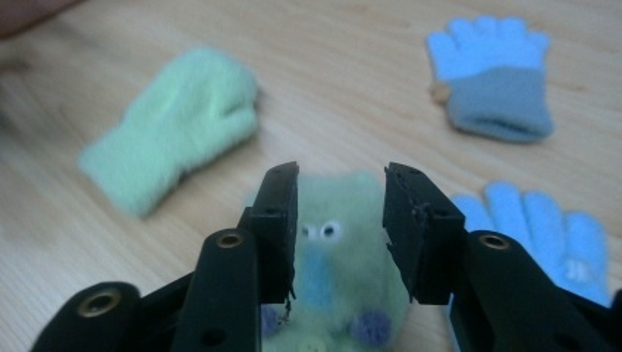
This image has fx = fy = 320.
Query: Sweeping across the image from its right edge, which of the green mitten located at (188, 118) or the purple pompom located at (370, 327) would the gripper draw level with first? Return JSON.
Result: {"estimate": "the purple pompom"}
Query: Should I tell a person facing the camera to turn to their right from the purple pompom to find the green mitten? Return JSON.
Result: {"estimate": "yes"}
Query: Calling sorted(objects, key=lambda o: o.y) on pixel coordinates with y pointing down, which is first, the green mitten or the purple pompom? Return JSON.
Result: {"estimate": "the green mitten"}
